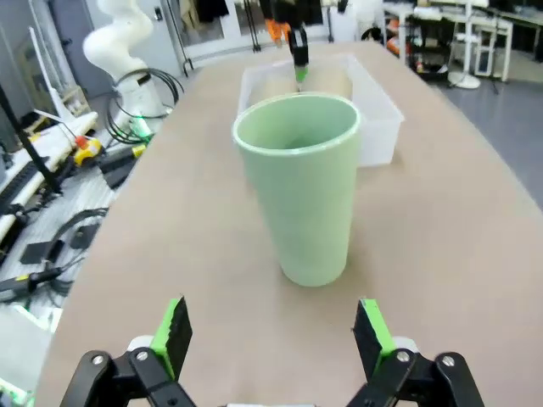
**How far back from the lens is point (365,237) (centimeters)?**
31.8 cm or so.

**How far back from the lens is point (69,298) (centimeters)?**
32.2 cm or so.

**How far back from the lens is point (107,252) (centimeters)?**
37.0 cm or so.

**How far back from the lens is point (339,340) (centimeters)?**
24.4 cm or so.

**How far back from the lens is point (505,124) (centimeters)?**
186.7 cm or so.

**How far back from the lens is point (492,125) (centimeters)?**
188.1 cm or so.

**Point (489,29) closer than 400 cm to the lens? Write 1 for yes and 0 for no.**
1

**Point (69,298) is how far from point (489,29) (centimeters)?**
My estimate is 356.1 cm.

